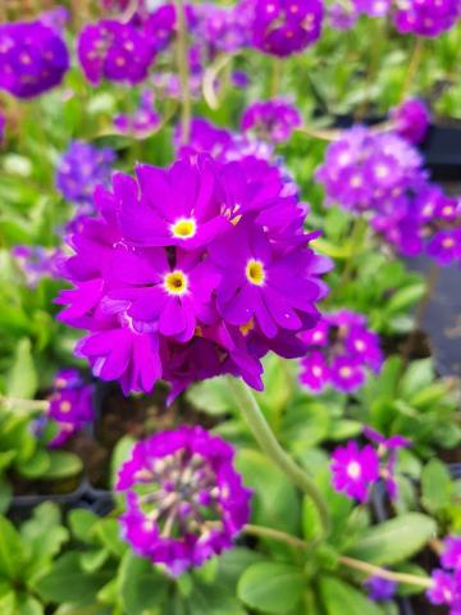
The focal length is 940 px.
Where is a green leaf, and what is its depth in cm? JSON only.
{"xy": [395, 540], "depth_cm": 32.6}
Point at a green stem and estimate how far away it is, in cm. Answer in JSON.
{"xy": [341, 559], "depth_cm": 31.6}
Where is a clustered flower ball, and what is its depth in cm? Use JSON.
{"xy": [191, 273], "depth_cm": 21.5}
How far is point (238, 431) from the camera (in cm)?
37.1
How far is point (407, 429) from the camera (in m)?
0.376
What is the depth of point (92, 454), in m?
0.397
